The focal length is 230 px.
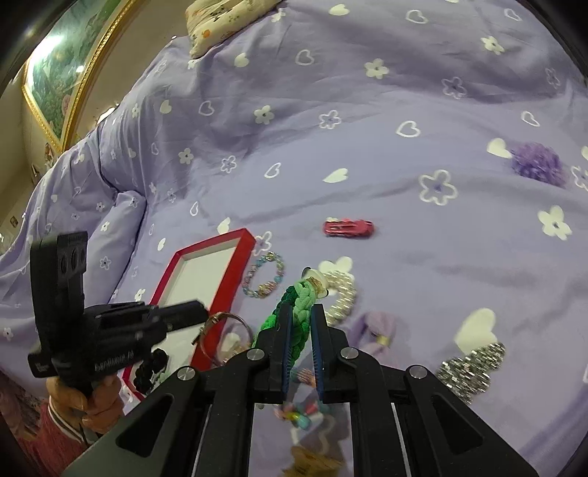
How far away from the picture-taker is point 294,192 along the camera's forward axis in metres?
0.334

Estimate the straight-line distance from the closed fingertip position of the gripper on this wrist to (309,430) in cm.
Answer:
10.0

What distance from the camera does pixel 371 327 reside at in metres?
0.155

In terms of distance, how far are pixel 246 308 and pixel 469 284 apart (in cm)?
23.3

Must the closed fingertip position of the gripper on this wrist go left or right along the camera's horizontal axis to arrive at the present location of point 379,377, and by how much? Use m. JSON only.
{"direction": "right", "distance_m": 0.026}

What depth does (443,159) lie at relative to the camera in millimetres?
227

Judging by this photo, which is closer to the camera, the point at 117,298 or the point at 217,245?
the point at 217,245

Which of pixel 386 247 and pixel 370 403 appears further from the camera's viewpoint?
pixel 386 247

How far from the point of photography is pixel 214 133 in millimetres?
445

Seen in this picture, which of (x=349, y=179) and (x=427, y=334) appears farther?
(x=349, y=179)

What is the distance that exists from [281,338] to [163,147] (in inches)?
24.80

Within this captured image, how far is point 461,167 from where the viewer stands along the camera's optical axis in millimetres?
193

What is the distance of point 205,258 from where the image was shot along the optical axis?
1.281ft

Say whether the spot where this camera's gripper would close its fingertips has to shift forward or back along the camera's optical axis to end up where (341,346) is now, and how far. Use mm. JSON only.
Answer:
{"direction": "back", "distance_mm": 41}

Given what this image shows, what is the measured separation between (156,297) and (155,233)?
309 millimetres

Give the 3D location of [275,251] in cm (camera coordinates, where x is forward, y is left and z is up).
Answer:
(29.5, 3.0, -0.1)

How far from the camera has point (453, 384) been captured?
108 millimetres

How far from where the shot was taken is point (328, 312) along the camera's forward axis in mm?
193

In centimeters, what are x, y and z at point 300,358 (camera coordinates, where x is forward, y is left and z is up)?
(18.0, -0.2, -9.3)

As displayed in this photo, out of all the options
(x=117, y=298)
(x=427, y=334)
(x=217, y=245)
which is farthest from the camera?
(x=117, y=298)

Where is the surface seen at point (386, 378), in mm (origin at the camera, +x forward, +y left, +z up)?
(68, -32, -46)

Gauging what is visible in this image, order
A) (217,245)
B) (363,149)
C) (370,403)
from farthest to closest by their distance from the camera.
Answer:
(217,245), (363,149), (370,403)

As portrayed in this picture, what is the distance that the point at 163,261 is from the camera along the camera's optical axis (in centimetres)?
47.2

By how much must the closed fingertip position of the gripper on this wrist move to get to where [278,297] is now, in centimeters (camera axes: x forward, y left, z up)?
(11.5, 2.3, -1.4)

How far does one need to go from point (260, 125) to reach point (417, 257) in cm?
40.4

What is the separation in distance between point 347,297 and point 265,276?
0.122 meters

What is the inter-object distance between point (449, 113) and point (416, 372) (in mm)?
373
